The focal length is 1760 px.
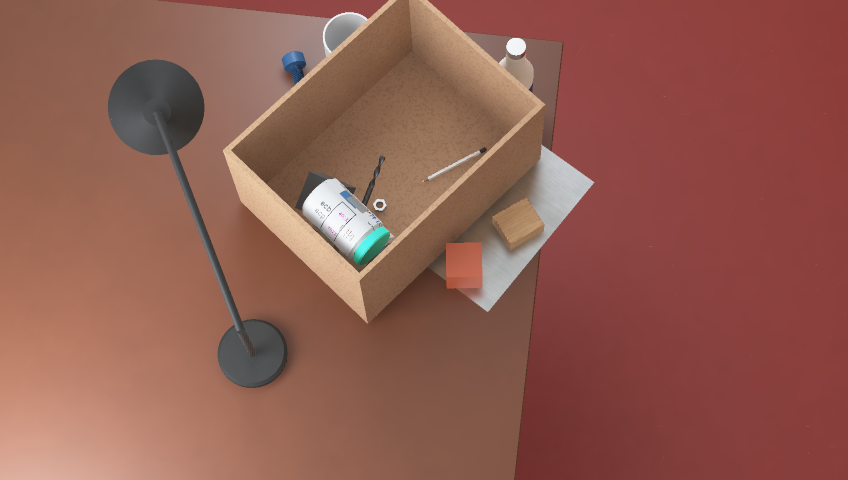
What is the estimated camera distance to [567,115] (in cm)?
368.9

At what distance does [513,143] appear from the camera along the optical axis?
8.934ft

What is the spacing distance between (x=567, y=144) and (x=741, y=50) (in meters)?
0.430

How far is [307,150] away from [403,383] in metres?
0.431

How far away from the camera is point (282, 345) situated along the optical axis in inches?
110.12

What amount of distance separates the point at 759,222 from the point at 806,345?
27.3 centimetres

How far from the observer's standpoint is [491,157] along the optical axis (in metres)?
2.686

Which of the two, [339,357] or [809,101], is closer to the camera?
[339,357]

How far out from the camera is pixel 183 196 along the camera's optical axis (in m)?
2.907

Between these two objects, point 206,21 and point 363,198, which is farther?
point 206,21

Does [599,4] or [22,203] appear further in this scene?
[599,4]

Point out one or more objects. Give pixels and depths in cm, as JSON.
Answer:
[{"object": "jar", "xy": [345, 221], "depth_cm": 264.4}, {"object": "pencil", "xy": [455, 164], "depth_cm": 290.2}]

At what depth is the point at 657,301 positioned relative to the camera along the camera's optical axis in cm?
354.7

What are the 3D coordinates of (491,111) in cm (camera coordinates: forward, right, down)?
(289.8, 11.1, -21.2)

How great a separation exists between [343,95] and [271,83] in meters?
0.153

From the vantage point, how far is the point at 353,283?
266.8 cm

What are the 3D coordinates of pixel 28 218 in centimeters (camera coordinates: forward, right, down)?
(290.1, -65.2, -3.5)

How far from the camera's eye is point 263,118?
8.890 ft
